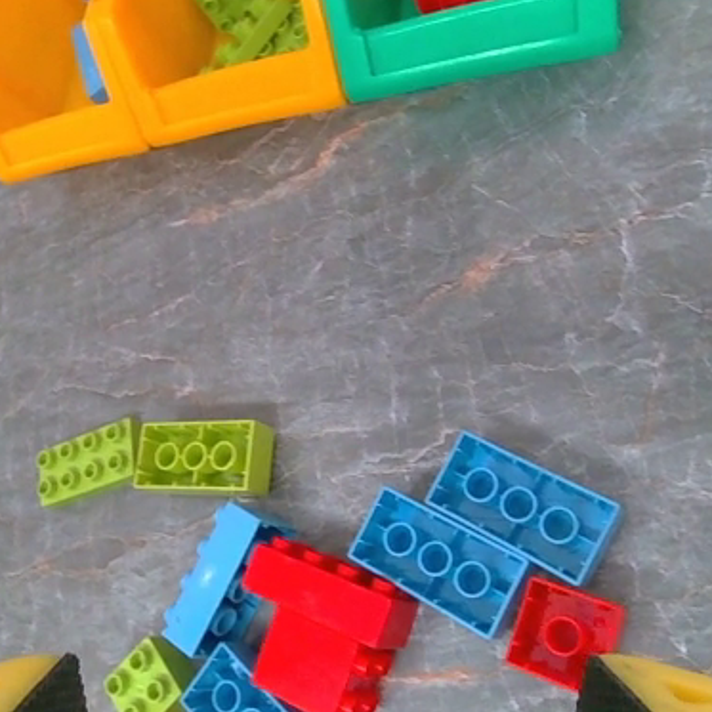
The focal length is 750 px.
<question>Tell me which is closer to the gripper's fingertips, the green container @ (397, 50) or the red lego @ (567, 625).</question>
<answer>the red lego</answer>
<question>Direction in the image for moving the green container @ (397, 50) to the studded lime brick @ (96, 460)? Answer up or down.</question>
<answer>down</answer>
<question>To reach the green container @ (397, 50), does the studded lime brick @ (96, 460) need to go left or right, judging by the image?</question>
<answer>right</answer>
